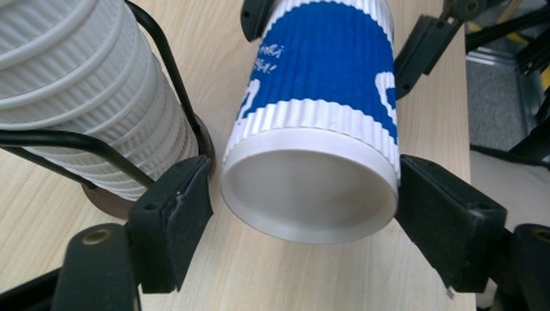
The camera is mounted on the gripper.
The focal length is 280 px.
### How far does the camera sit from the spot at pixel column 479, row 219? Answer in mm.
63 mm

### Relative to the spot at pixel column 127, row 248, how far back does the spot at pixel column 21, row 66 sit? Answer in mm.
28 mm

### The spot at pixel column 47, row 163 from the cup seen at column 318, row 130, distance? Answer in mm.
183 mm

### Please determine how far apart the spot at pixel column 21, row 66 and the spot at pixel column 286, row 69 are. Answer in mm.
81 mm

### Would you say the spot at pixel column 310, row 268 lies more than 100 mm from where the camera is?
Yes

